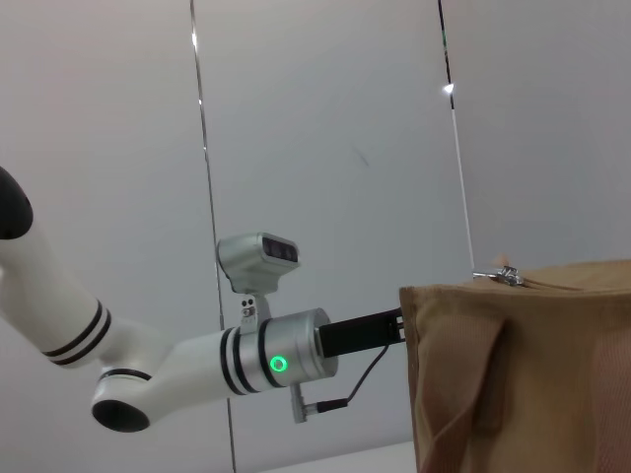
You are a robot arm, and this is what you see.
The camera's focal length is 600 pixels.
Q: Which one's nearer, the spot at (469,80) or the spot at (118,139)?
A: the spot at (118,139) B: the spot at (469,80)
A: A: the spot at (118,139)
Q: I want to know how far the spot at (250,144) is from the camera.
A: 42.0 centimetres B: 86.6 centimetres
A: B: 86.6 centimetres
Q: So how far away from us is the spot at (265,417) in this picture?
A: 167.2 centimetres B: 83.7 centimetres C: 334.2 centimetres
A: B: 83.7 centimetres
Q: How much distance lies between the spot at (118,139) and the spot at (229,108), point to point?
A: 7.9 centimetres B: 15.9 centimetres C: 31.8 centimetres
A: B: 15.9 centimetres
Q: What's the straight distance from the spot at (293,238) over to the spot at (249,30)?
A: 21.6 centimetres B: 31.4 centimetres C: 10.2 centimetres D: 14.8 centimetres
A: B: 31.4 centimetres
Q: What distance separates the spot at (265,417) from the spot at (250,144)?
A: 38.9 centimetres B: 74.8 centimetres C: 143.9 centimetres
A: A: 38.9 centimetres
Q: How far into the scene is the spot at (249,30), counting from the camera?
A: 301.3 centimetres B: 557.0 centimetres C: 88.1 centimetres D: 163.0 centimetres
A: C: 88.1 centimetres
